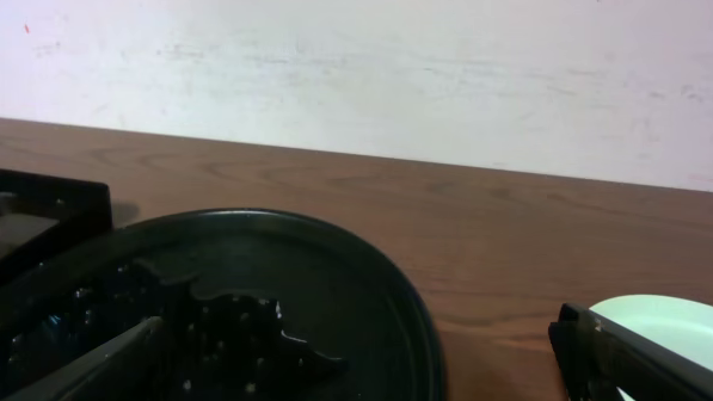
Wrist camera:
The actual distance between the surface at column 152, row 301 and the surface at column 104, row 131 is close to 49cm.
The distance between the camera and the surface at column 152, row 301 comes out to 33cm.
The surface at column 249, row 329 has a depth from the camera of 30cm.
